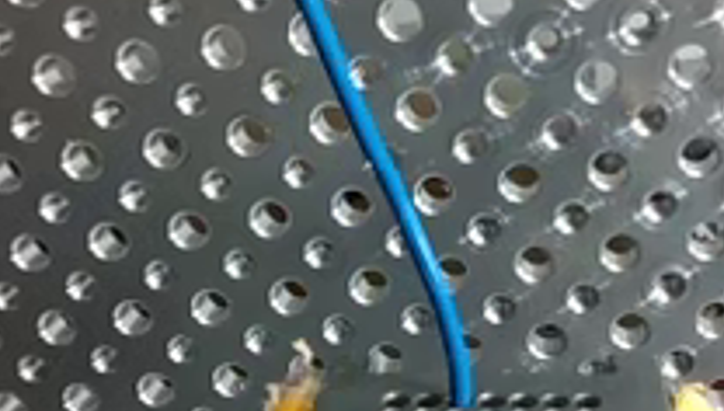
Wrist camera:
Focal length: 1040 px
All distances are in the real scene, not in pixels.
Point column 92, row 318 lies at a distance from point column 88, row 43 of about 6.8 cm.
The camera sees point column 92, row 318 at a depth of 26.8 cm.
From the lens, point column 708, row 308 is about 24.1 cm away.
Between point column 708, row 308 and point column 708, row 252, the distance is 1.5 cm.
